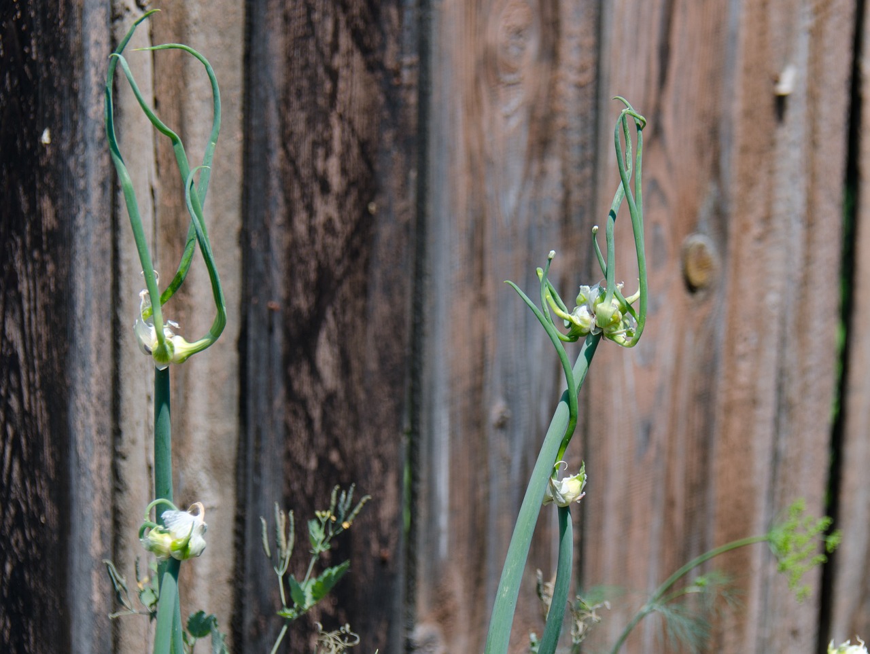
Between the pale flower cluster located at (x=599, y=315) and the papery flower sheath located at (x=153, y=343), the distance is 227 mm.
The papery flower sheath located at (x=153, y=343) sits 624 mm from the camera.
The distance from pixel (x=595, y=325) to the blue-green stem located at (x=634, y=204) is 67 mm.
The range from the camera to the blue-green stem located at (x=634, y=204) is 659 mm.
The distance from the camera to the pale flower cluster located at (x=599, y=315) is 657 mm.
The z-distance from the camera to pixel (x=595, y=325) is 666 mm.
